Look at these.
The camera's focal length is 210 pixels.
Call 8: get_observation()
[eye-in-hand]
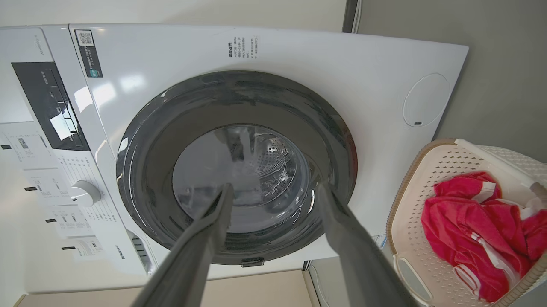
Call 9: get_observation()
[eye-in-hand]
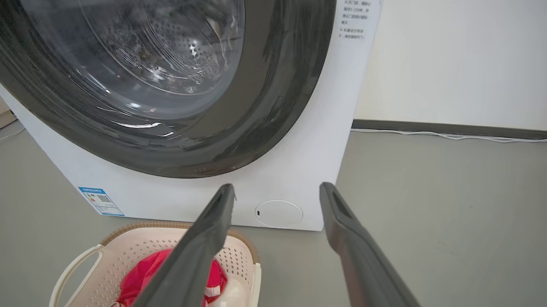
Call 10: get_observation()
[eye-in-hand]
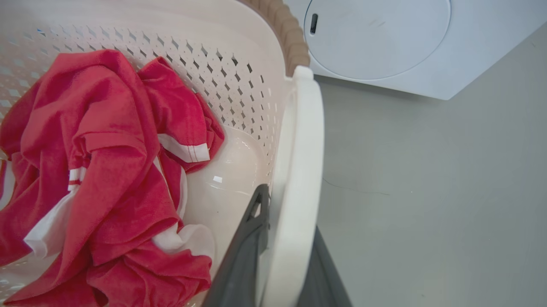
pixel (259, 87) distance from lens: 15 centimetres
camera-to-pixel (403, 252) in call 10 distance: 20 centimetres
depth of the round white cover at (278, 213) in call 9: 49 centimetres
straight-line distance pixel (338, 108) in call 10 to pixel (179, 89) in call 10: 18 centimetres
